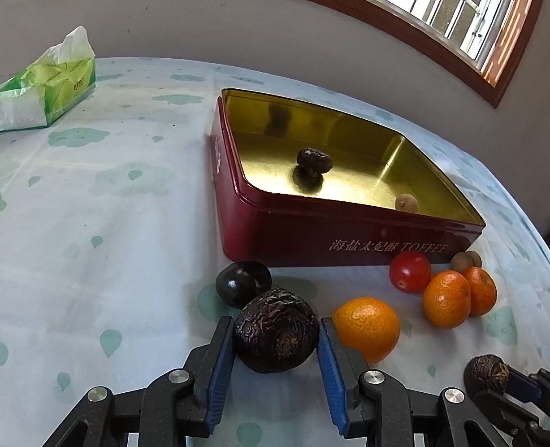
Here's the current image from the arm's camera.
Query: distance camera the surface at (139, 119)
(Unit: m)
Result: I'd say 0.263 m.
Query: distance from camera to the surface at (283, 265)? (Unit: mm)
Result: Somewhere near 165 mm.
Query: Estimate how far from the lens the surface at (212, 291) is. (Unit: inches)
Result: Maybe 5.4 in.
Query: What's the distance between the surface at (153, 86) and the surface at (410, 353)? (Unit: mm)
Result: About 448 mm apart.
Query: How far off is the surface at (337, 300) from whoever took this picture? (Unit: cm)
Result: Its depth is about 15.9 cm.
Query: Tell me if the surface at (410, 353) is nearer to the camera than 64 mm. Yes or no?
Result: no
